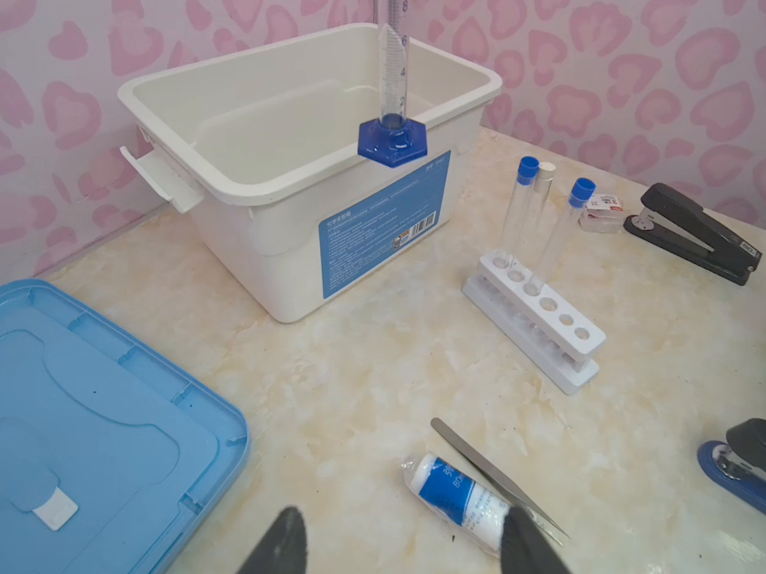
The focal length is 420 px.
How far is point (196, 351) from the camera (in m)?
0.410
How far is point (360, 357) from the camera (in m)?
0.413
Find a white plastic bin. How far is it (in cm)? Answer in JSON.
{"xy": [263, 262], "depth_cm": 36.3}
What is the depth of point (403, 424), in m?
0.370
